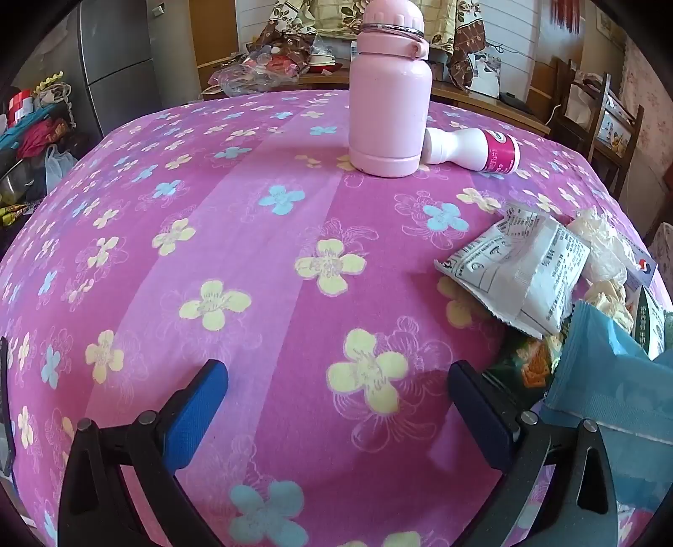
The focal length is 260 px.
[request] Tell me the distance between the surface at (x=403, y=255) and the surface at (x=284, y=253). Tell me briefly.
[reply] About 0.074 metres apart.
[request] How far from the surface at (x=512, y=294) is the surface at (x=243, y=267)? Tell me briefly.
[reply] Approximately 0.152 metres.
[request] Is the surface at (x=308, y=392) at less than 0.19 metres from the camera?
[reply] yep
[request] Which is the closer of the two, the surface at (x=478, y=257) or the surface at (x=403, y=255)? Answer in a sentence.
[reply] That would be the surface at (x=478, y=257).
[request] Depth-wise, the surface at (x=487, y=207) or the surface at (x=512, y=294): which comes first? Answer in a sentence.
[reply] The surface at (x=512, y=294) sits closer.
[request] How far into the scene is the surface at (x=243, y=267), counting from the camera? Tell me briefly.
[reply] Roughly 0.151 metres.
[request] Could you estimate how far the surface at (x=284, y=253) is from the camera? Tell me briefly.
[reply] Around 0.157 metres.
